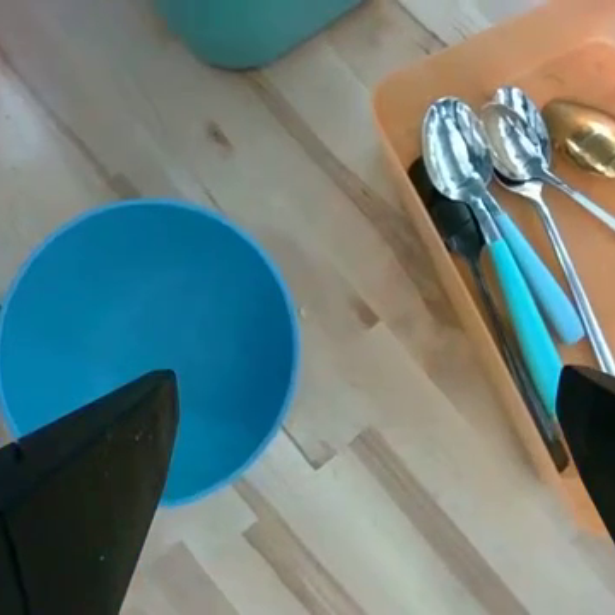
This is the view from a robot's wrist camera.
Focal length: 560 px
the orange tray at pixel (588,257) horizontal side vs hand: Right
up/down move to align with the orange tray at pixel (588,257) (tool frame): 3.6 cm down
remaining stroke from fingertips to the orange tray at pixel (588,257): 23.1 cm
